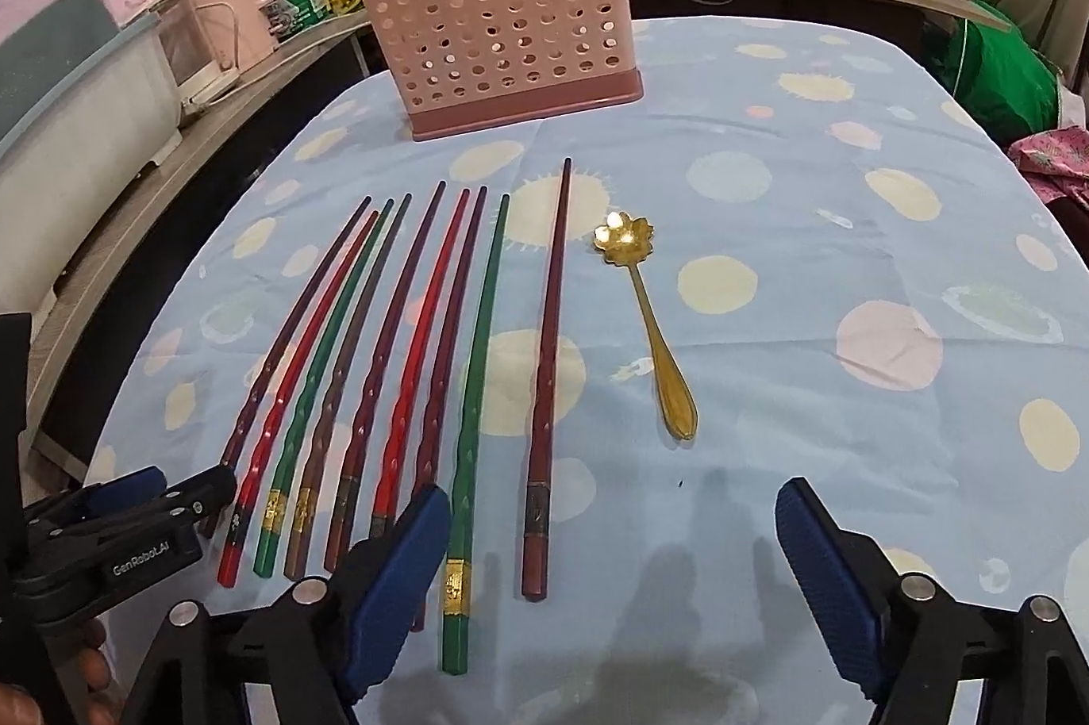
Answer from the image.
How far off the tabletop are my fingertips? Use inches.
1.3 inches.
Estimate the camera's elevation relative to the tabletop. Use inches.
6.2 inches.
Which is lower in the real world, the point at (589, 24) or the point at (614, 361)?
The point at (614, 361).
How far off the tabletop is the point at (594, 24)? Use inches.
2.5 inches.
